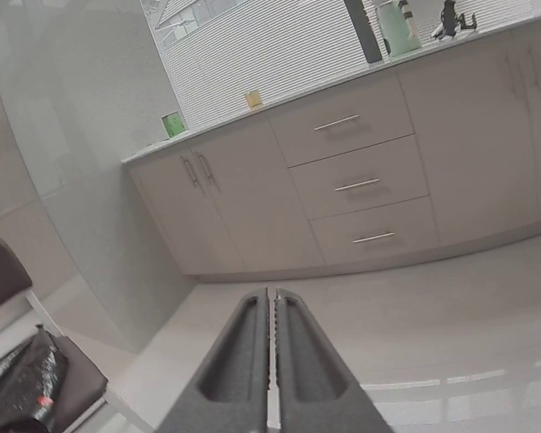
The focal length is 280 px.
The nearer to the camera, of pixel x=494, y=289 and pixel x=177, y=214, is pixel x=494, y=289.
Of pixel x=303, y=108 and pixel x=176, y=261, nearest the camera position is pixel x=303, y=108.
The z-distance from the camera to pixel x=140, y=105 is 137.7cm.
The z-distance from the camera to pixel x=371, y=157 is 88.3cm.
The camera is separated from pixel x=462, y=241 by 93.0cm.
